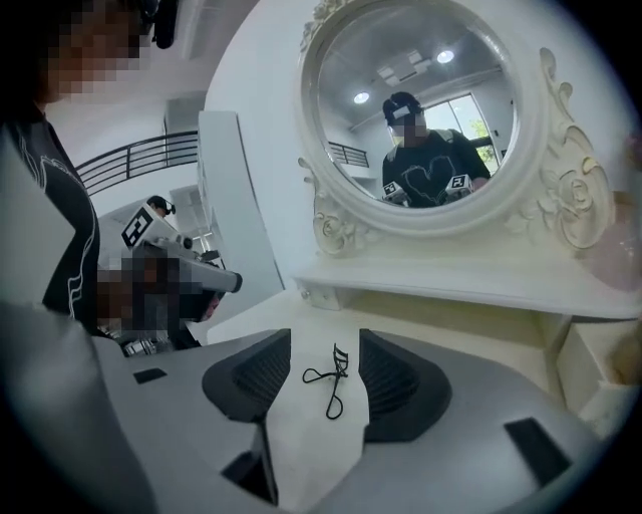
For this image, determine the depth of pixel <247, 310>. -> 48 cm
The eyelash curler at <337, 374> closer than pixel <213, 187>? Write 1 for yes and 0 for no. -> 1
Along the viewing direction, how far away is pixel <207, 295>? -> 17 cm
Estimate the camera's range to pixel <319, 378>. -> 19 cm
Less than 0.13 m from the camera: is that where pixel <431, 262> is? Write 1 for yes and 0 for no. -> 0
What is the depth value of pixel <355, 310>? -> 33 cm
